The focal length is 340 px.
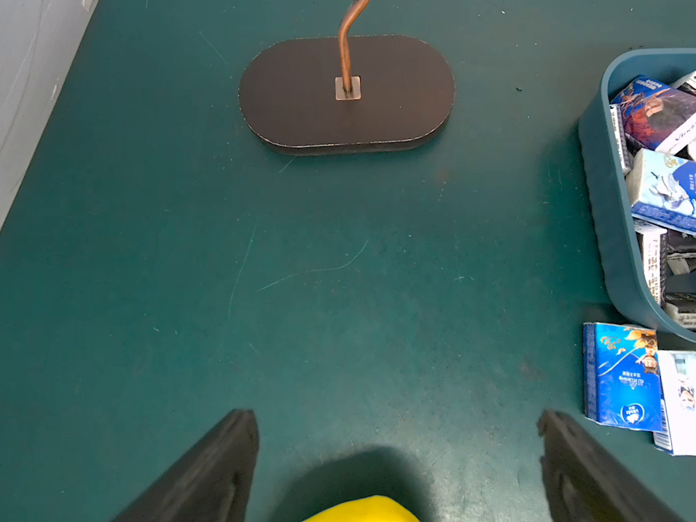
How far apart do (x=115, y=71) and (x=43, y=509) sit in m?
0.371

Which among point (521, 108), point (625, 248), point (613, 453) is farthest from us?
point (521, 108)

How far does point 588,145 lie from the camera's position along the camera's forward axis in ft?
0.947

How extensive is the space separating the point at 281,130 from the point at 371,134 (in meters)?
0.087

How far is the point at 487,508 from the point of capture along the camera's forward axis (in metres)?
0.272

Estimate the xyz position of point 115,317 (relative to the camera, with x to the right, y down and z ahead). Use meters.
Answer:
(-0.198, 0.044, 0.337)

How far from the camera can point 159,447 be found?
0.313 m

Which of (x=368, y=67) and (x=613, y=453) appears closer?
(x=613, y=453)

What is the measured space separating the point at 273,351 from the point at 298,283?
0.058 m

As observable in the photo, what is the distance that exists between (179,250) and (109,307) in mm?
72

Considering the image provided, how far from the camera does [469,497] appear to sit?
275mm

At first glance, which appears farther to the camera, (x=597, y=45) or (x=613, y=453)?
(x=597, y=45)

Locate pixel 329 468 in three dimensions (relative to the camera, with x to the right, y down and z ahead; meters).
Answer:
(-0.012, 0.156, 0.293)

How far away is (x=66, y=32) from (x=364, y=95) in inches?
13.69

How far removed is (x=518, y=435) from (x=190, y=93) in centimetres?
43.5

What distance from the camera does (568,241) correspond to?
0.298m

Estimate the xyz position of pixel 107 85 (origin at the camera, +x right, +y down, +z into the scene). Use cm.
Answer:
(-24.2, -17.1, 38.4)

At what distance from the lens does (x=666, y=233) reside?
9.42 inches

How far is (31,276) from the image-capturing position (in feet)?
1.159

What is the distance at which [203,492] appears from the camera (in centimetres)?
8.0

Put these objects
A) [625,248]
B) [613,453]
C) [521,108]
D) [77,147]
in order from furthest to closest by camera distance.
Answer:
1. [77,147]
2. [521,108]
3. [613,453]
4. [625,248]

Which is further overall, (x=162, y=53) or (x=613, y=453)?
(x=162, y=53)

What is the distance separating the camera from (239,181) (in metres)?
0.348
